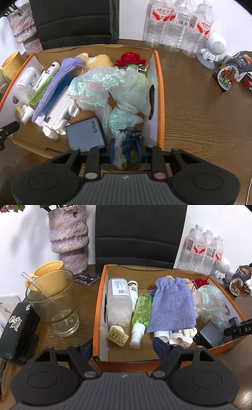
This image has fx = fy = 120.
Which is the more faraway one, the grey charger at [85, 133] or the small blue-and-white plastic packet at [126, 151]?
=> grey charger
Does the camera see the red flower at [129, 59] at a greater distance than the surface at [122, 153]? True or false?
=> True
Tell me how far into the scene the surface at [176, 118] sits, measured from the camera. Answer in cm. Round it. Digits only.
=> 22
